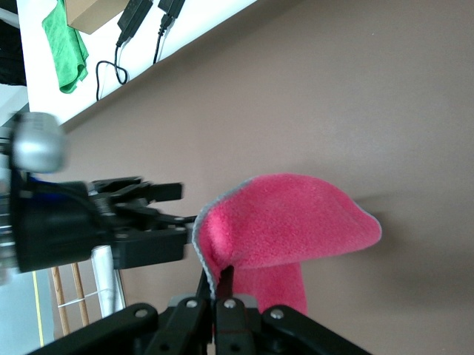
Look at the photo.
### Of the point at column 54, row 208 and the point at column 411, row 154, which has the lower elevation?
the point at column 411, row 154

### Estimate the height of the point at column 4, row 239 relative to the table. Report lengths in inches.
16.2 in

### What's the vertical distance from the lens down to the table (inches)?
19.6 in

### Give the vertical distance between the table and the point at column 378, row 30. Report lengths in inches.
0.0 in

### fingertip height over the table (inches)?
14.5 in

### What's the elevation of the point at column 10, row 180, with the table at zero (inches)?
16.1 in

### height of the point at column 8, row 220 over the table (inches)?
16.2 in

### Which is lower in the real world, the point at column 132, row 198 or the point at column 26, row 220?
the point at column 132, row 198

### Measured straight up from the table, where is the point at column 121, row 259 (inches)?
13.8 in

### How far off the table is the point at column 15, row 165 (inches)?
16.0 in

